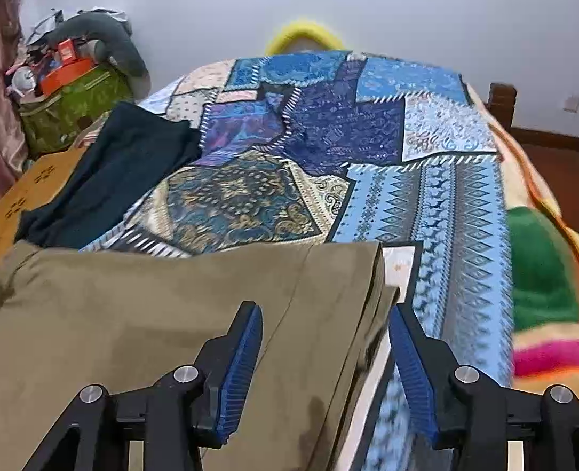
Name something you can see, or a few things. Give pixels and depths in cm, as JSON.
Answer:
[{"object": "green bag", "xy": [65, 112], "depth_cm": 124.4}]

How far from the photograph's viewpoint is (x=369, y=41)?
1.189 metres

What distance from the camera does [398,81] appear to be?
0.490 meters

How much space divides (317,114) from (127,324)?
17.70 inches

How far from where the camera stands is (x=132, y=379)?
19.4 cm

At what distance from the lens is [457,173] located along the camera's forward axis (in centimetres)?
33.6

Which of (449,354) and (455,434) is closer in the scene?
(455,434)

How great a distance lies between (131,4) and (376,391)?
186.9 centimetres

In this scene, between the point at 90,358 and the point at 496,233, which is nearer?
the point at 90,358

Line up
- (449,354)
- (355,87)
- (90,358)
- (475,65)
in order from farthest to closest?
(475,65)
(355,87)
(90,358)
(449,354)

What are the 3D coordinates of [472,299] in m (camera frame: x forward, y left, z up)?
(0.226, -0.142, -0.051)

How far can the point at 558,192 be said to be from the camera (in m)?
1.030

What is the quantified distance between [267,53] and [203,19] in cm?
36.5

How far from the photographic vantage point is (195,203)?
0.350 m

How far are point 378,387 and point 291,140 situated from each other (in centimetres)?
37.0

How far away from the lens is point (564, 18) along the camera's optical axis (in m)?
0.787

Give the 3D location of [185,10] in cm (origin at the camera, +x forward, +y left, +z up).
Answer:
(124.2, 52.2, 104.8)

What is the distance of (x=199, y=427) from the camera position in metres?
0.065
